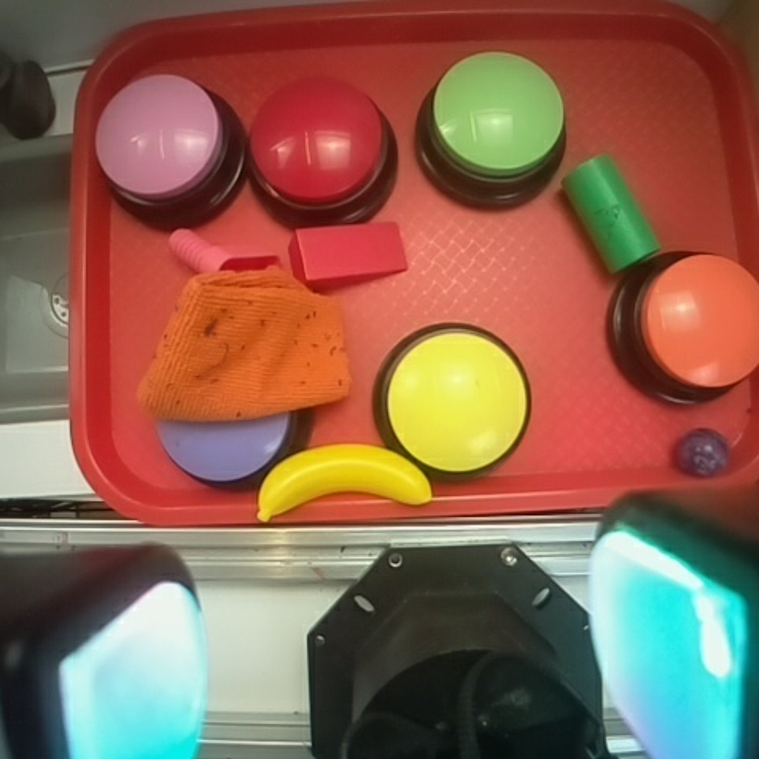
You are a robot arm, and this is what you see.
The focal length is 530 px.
Determine whether the yellow banana seen at (342, 478) or the orange cloth seen at (249, 347) is closer to the camera. Answer: the orange cloth
Actual length of the cylinder seen at (610, 214), please. A rough figure will do. Answer: ~6 cm
What distance separates the cylinder seen at (610, 214) from the camera? A rough figure will do. Answer: ~28 cm
open gripper how much for the green button seen at (497, 115)? A rough figure will do. Answer: ~7 cm
Distance between the yellow banana seen at (342, 478) and the small purple ball seen at (699, 455) please
A rough figure will do. Answer: ~20 cm
